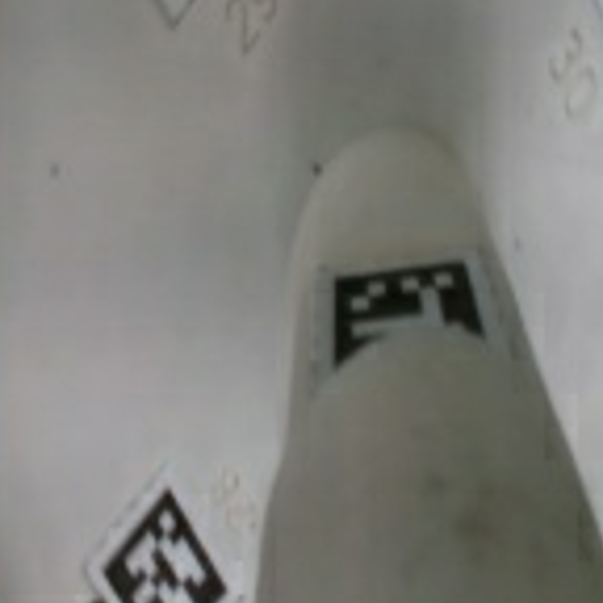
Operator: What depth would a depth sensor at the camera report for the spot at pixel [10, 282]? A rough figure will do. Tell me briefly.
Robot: It's 0.14 meters away.
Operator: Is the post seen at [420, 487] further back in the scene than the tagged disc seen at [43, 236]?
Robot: Nope.
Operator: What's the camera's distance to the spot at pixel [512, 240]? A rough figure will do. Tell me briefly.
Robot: I'd say 0.13 meters.
